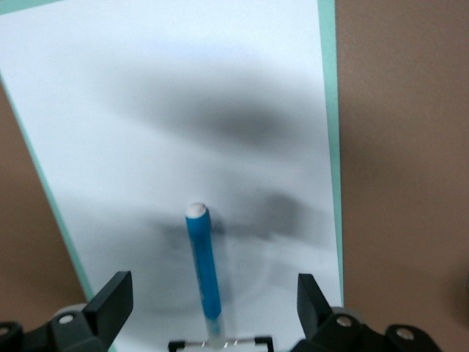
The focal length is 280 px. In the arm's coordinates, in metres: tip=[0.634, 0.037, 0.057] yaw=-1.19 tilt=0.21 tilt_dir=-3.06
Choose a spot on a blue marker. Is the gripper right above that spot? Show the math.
Blue marker: pixel (198, 218)
Spot straight below the gripper: (226, 232)
Gap right in the image ≈ -0.019 m
Gap up in the image ≈ 0.017 m
Image right, in the arm's axes = (cos(yaw), sin(yaw)) = (cos(-1.19), sin(-1.19)) = (0.372, -0.928)
Image up, in the arm's axes = (-sin(yaw), cos(yaw)) = (0.928, 0.372)
Move = gap right * image right + gap up * image up = -0.019 * (0.372, -0.928) + 0.017 * (0.928, 0.372) = (0.009, 0.024) m
Goal = tip + move = (0.634, 0.037) + (0.009, 0.024) = (0.643, 0.061) m
Length of the move = sqrt(0.009^2 + 0.024^2) = 0.026 m
Lined up (within 0.02 m)? 0.026 >= 0.02, so no
